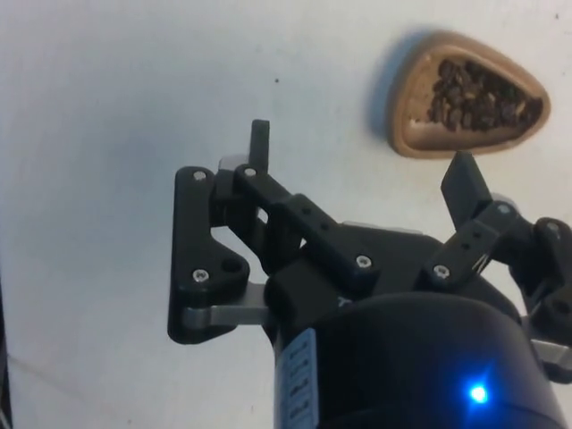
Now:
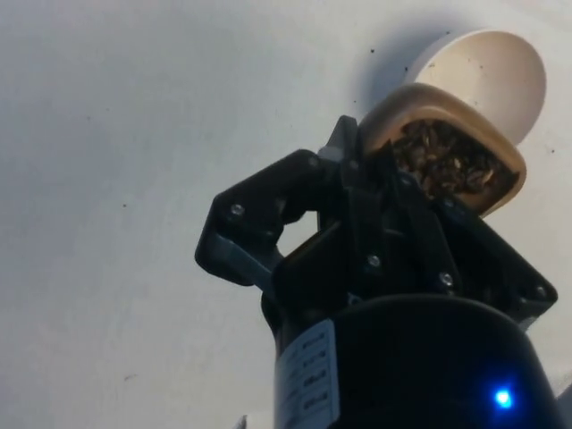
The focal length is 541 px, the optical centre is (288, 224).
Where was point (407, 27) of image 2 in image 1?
out of view
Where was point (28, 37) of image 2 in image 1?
out of view
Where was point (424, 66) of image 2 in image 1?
out of view
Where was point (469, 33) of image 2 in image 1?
out of view
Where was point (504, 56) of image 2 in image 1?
out of view
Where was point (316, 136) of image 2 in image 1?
out of view
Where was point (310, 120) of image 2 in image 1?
out of view
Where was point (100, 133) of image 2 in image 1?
out of view
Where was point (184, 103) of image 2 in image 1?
out of view
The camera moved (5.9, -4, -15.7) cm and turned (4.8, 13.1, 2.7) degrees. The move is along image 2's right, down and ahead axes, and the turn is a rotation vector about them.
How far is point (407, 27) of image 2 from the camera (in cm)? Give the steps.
Same point in image 1: out of view, so can't triangulate
Estimated depth ≈ 44.4 cm
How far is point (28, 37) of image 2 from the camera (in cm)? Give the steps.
Same point in image 1: out of view, so can't triangulate
Estimated depth ≈ 40.1 cm
